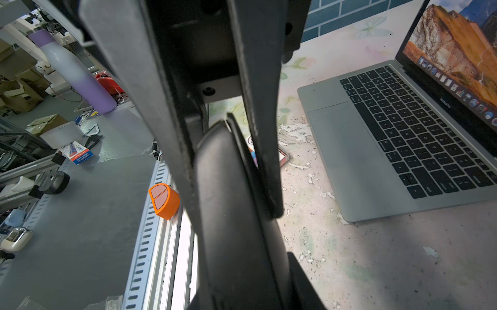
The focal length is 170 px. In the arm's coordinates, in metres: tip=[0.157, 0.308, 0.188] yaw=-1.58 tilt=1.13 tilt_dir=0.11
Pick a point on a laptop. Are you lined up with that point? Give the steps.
Laptop: pixel (349, 161)
Going straight down, the gripper lands at: (285, 286)
Gap right in the picture ≈ 0.127 m
Gap up in the picture ≈ 0.160 m
Picture right, in the arm's axes = (cos(yaw), sin(yaw)) = (cos(-1.58), sin(-1.58)) = (-0.009, -1.000)
Picture up, in the arm's axes = (-sin(yaw), cos(yaw)) = (1.000, -0.009)
Move = gap right × picture right + gap up × picture up = 0.127 × (-0.009, -1.000) + 0.160 × (1.000, -0.009) = (0.159, -0.128) m
Goal = tip + move = (0.157, 0.308) + (0.159, -0.128) = (0.316, 0.180) m
Length of the move = √(0.159² + (-0.128)²) = 0.204 m
Lined up (within 0.02 m)? 0.204 ≥ 0.02, so no
